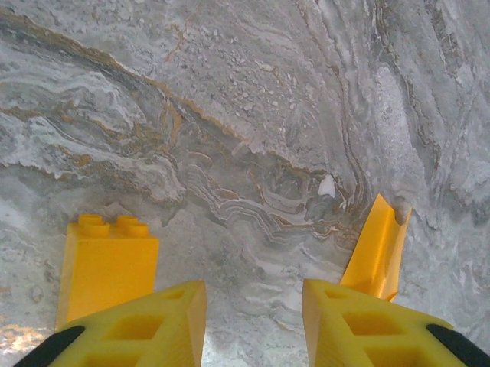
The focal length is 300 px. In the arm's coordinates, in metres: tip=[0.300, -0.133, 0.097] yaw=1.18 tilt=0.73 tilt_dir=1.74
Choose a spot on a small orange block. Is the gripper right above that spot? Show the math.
Small orange block: pixel (109, 263)
Where the gripper would land: (157, 239)
Offset right in the picture: about -0.030 m
Offset up in the picture: about 0.000 m
Picture right, in the arm's axes = (cos(yaw), sin(yaw)) = (cos(1.18), sin(1.18)) = (0.381, 0.925)
Picture up, in the arm's axes = (-sin(yaw), cos(yaw)) = (-0.925, 0.381)
Move = offset right * picture right + offset up * picture up = -0.030 * (0.381, 0.925) + 0.000 * (-0.925, 0.381) = (-0.011, -0.028) m
New position = tip + move = (0.300, -0.133) + (-0.011, -0.028) = (0.289, -0.161) m
Distance to move = sqrt((-0.011)^2 + (-0.028)^2) = 0.030 m
Lined up (within 0.02 m)? 0.030 >= 0.02, so no
